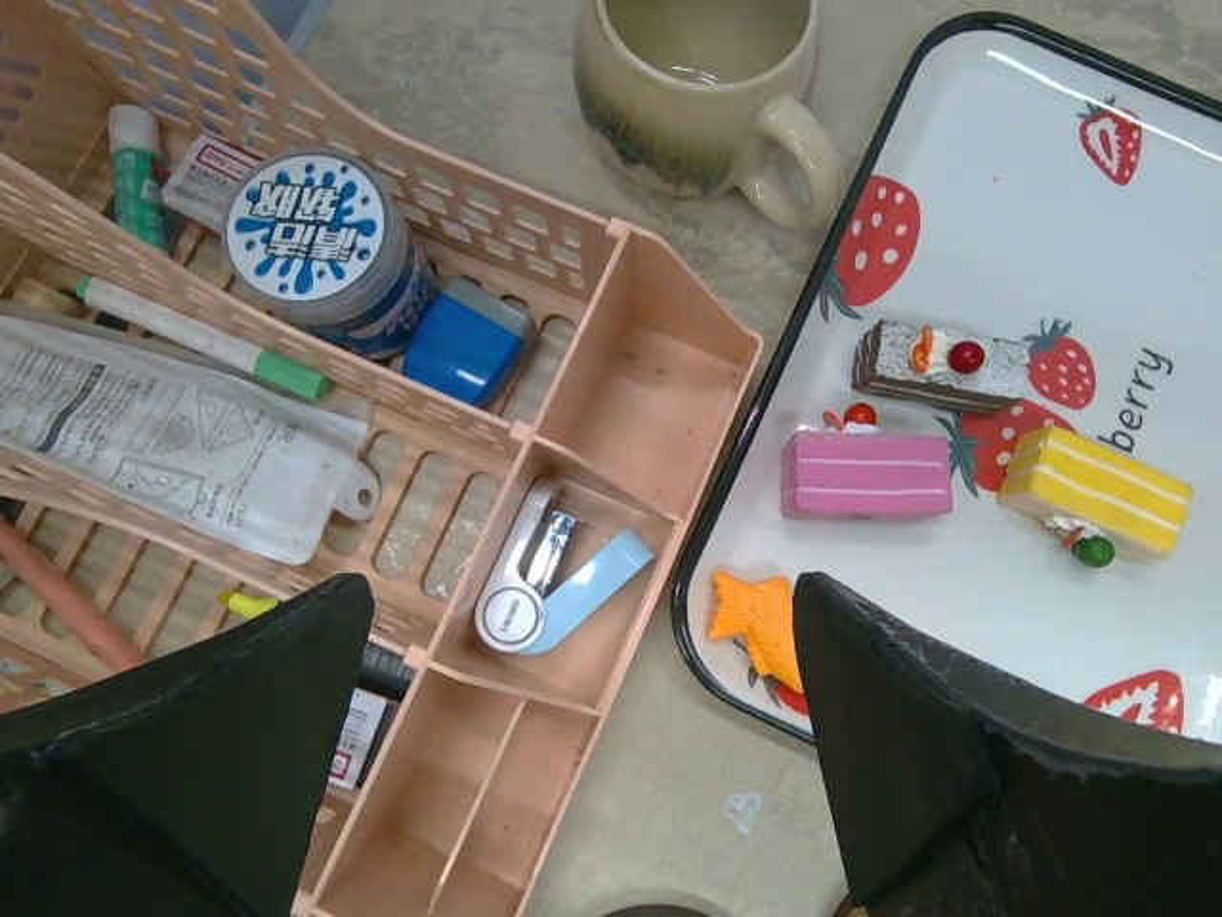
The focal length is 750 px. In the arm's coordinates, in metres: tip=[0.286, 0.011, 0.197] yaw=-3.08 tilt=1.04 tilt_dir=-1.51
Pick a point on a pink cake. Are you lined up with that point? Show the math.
Pink cake: at (875, 476)
Going straight down, the gripper lands at: (592, 605)
Error right in the picture ≈ 0.115 m
Error up in the picture ≈ 0.052 m
Picture right, in the arm's axes = (cos(yaw), sin(yaw)) = (cos(-3.08), sin(-3.08)) = (-0.998, -0.062)
Picture up, in the arm's axes = (-sin(yaw), cos(yaw)) = (0.062, -0.998)
Move = error right × picture right + error up × picture up = 0.115 × (-0.998, -0.062) + 0.052 × (0.062, -0.998) = (-0.112, -0.059) m
Goal = tip + move = (0.286, 0.011) + (-0.112, -0.059) = (0.174, -0.048) m
Length of the move = √((-0.112)² + (-0.059)²) = 0.127 m
Lined up (within 0.02 m)? 0.127 ≥ 0.02, so no
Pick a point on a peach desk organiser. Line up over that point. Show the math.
Peach desk organiser: at (155, 56)
Going straight down, the gripper lands at: (592, 605)
Error right in the picture ≈ -0.172 m
Error up in the picture ≈ 0.209 m
Picture right, in the arm's axes = (cos(yaw), sin(yaw)) = (cos(-3.08), sin(-3.08)) = (-0.998, -0.062)
Picture up, in the arm's axes = (-sin(yaw), cos(yaw)) = (0.062, -0.998)
Move = error right × picture right + error up × picture up = -0.172 × (-0.998, -0.062) + 0.209 × (0.062, -0.998) = (0.185, -0.198) m
Goal = tip + move = (0.286, 0.011) + (0.185, -0.198) = (0.471, -0.187) m
Length of the move = √(0.185² + (-0.198)²) = 0.271 m
Lined up to begin with (within 0.02 m)? 0.271 ≥ 0.02, so no
